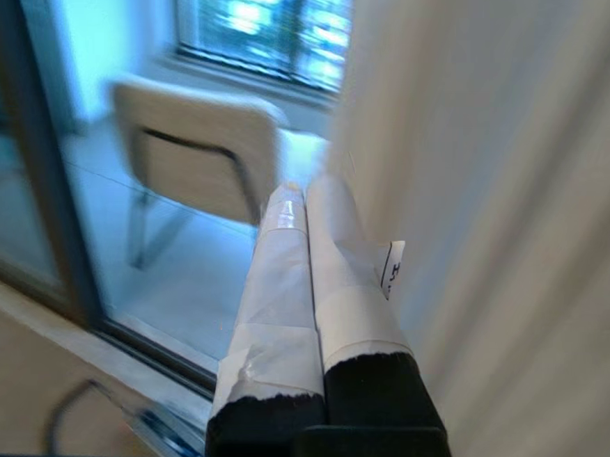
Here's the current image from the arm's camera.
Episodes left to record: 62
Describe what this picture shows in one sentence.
A gripper with two fingers wrapped in white tape points toward a pale chair beyond an open sliding door, with a long beige curtain on the right and a window in the background.
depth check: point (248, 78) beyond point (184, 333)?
Yes.
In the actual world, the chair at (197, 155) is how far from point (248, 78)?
Approximately 1.50 meters.
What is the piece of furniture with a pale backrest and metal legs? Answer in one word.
chair
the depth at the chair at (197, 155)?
Approximately 1.31 meters.
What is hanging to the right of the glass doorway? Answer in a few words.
a beige curtain
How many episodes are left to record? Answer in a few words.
62 episodes
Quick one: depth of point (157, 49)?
Approximately 2.68 meters.
